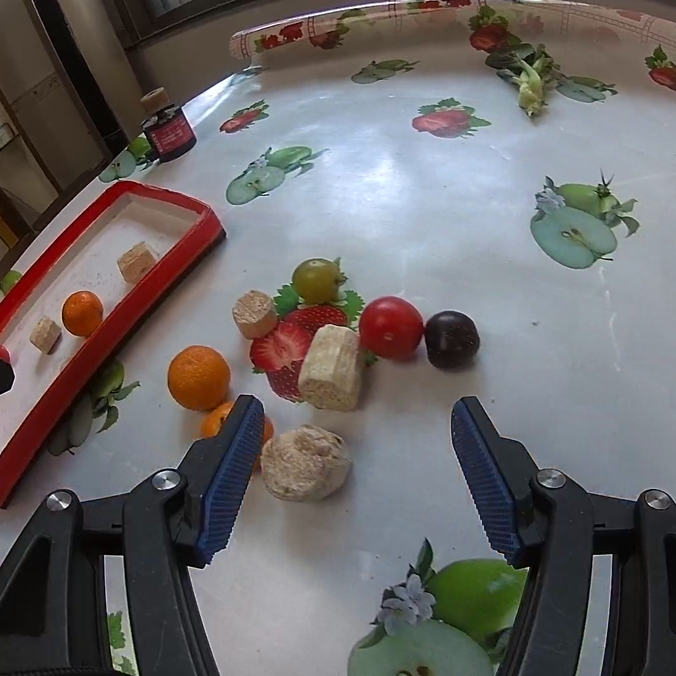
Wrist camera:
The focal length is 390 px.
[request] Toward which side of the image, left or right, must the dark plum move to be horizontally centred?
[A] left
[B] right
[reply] A
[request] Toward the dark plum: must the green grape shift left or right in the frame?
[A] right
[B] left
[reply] A
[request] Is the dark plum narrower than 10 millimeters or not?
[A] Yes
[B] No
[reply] B
